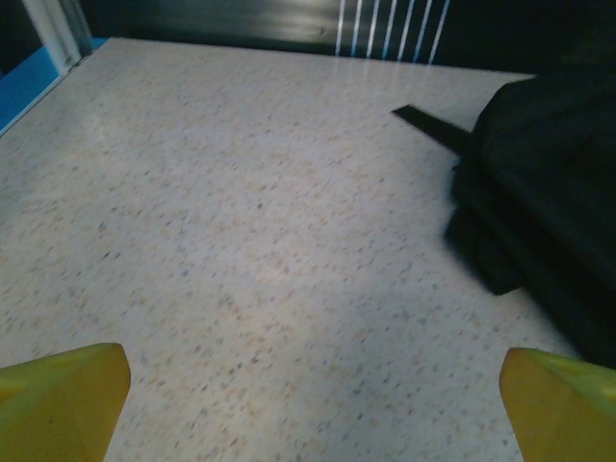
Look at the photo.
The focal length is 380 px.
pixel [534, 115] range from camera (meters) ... 0.236
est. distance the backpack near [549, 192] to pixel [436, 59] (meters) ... 0.297
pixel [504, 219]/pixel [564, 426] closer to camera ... pixel [564, 426]
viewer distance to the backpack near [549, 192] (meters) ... 0.200
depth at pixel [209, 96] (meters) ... 0.355
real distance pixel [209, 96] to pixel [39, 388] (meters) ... 0.329
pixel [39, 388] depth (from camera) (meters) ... 0.069
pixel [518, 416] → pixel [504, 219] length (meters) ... 0.161
